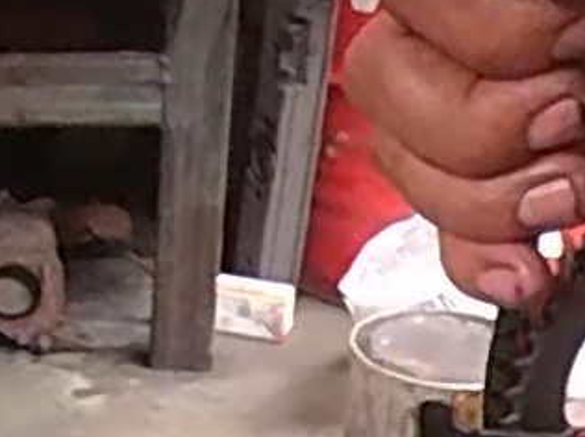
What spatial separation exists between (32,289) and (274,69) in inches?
15.65

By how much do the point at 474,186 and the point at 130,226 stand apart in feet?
4.988

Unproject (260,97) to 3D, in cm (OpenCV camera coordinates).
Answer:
(-4.1, -14.8, 153.7)

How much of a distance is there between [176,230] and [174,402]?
0.199 metres

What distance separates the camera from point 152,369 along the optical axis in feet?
4.805

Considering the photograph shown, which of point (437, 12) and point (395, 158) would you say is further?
point (395, 158)

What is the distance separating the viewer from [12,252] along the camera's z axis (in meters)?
1.439

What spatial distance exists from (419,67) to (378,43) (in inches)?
0.43

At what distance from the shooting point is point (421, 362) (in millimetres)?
1104

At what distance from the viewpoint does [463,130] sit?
9.72 inches

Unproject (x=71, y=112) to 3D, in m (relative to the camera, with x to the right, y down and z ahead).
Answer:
(-0.234, -0.113, 1.304)

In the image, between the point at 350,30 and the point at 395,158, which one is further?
the point at 350,30

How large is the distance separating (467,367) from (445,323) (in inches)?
3.31

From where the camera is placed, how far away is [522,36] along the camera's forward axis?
0.238 meters

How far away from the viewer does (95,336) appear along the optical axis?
1538 mm

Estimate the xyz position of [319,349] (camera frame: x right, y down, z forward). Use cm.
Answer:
(3.3, 16.3, 154.6)

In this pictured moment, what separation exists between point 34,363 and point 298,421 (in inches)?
12.99

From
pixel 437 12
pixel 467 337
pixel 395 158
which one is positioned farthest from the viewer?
pixel 467 337

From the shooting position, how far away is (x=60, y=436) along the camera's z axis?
131.8 cm

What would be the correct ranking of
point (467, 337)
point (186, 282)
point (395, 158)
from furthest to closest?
1. point (186, 282)
2. point (467, 337)
3. point (395, 158)

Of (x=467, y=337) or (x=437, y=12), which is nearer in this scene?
(x=437, y=12)

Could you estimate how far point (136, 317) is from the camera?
1.631 meters

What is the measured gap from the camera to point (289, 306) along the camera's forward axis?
62.13 inches
